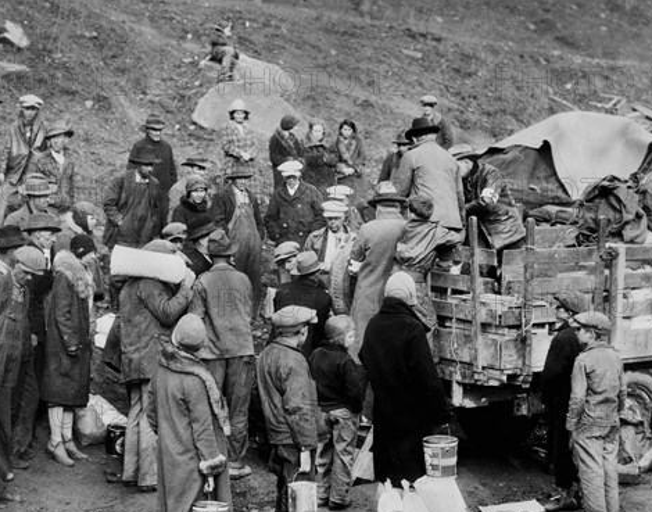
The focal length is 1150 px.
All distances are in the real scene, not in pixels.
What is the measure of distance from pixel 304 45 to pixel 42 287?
1282 cm

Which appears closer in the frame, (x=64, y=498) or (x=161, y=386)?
(x=161, y=386)

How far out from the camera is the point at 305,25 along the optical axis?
22.6 m

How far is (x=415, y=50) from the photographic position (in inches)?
901

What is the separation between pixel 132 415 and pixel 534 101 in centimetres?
1496

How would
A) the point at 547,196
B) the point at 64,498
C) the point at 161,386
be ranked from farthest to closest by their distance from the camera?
the point at 547,196
the point at 64,498
the point at 161,386

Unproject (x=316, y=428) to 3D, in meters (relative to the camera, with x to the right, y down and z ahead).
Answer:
(-0.07, 1.26, 8.41)

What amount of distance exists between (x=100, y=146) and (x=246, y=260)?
5.56 metres

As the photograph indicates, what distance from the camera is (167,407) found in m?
7.62

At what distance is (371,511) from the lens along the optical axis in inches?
371

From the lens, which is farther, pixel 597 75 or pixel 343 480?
pixel 597 75

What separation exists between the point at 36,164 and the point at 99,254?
158 centimetres

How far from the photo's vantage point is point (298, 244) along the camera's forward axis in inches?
441

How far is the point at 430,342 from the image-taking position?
9602 millimetres

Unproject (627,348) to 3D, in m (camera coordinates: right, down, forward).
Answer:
(2.66, 0.82, 10.09)

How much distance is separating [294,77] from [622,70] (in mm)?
8810

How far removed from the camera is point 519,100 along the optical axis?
22.2 metres

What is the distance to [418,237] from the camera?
30.8 feet

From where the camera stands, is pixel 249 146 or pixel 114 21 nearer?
pixel 249 146

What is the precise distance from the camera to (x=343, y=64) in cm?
2137

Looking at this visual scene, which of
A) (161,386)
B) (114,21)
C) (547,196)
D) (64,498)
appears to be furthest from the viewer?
(114,21)

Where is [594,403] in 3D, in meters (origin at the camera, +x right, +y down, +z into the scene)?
(2.11, 1.16, 9.01)

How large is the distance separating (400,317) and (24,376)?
321cm
